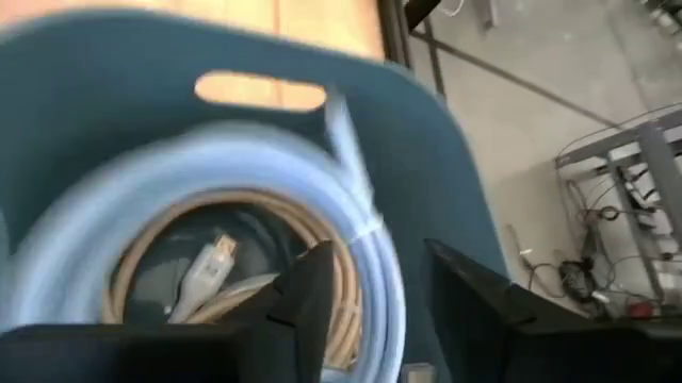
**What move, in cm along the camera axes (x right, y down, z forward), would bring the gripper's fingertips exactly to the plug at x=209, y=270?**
(-7.9, 2.2, 6.7)

